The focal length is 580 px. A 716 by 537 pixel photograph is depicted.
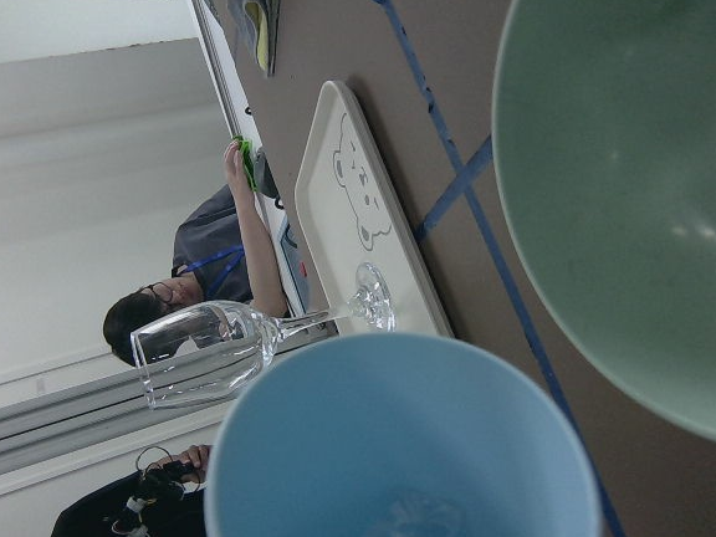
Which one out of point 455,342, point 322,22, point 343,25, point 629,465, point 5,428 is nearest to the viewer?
point 455,342

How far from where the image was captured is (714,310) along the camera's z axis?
0.174 metres

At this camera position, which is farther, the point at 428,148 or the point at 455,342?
the point at 428,148

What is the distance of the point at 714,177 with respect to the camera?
0.585 feet

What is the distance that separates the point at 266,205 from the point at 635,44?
3.789 feet

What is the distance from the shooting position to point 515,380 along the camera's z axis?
0.534 feet

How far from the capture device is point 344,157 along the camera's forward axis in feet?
1.565

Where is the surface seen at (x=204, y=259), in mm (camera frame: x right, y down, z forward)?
(-417, -25, 1565)

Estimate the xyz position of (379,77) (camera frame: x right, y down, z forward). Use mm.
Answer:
(14, -127, 387)

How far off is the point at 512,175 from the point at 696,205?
57mm

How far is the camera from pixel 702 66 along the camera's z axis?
0.569ft

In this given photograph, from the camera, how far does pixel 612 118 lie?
18.8cm

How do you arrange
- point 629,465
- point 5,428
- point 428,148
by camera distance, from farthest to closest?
1. point 5,428
2. point 428,148
3. point 629,465

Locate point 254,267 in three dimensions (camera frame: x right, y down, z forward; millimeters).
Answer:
(-244, -1, 1357)

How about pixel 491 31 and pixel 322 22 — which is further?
pixel 322 22

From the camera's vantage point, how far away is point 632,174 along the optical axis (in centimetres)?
19.0

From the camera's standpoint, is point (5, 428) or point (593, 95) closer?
point (593, 95)

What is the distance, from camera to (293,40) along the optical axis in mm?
531

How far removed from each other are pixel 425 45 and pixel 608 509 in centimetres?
25.7

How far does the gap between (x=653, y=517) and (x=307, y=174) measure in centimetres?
42.2

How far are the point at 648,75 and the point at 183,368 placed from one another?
35.8 centimetres

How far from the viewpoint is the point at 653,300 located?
0.179 meters

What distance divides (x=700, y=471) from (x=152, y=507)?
3.795ft
